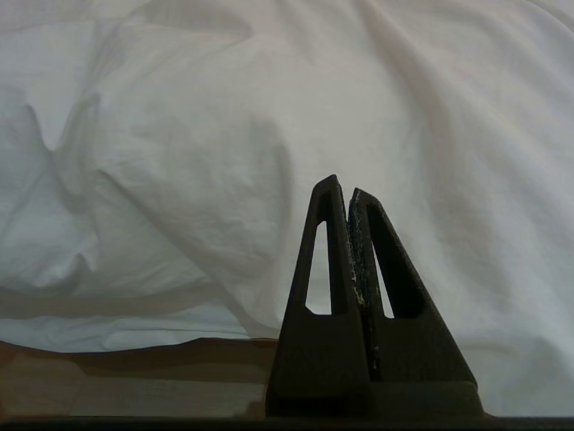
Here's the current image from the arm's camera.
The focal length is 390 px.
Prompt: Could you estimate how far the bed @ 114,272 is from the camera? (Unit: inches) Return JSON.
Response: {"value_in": 14.3}

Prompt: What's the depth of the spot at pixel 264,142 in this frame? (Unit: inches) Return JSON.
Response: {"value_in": 11.2}

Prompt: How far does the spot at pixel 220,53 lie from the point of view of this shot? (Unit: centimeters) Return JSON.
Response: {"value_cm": 31.8}

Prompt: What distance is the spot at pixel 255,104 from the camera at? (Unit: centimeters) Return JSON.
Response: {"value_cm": 29.0}

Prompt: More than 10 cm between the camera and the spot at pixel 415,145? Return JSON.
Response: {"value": true}

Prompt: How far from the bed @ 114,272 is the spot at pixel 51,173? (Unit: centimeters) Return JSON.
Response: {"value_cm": 9.8}

